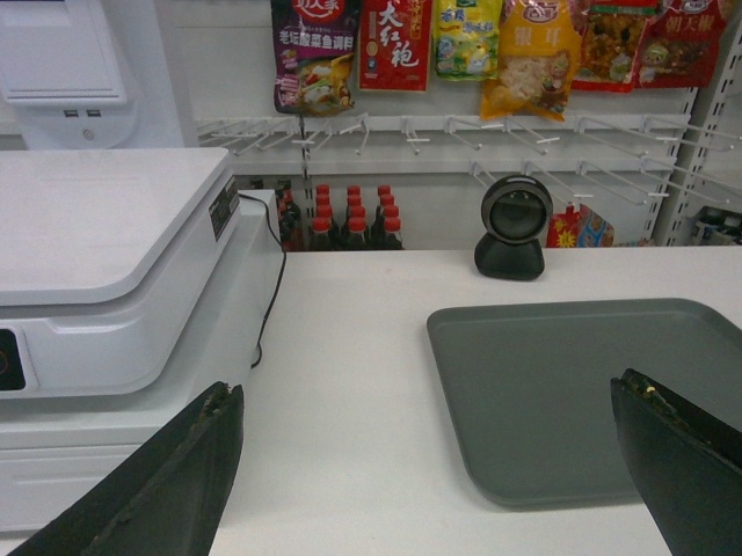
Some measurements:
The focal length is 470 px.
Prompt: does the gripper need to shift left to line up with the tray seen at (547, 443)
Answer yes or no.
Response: no

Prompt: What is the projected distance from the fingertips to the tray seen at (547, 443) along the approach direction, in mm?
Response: 194 mm

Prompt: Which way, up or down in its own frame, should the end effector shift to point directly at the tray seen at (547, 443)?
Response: down

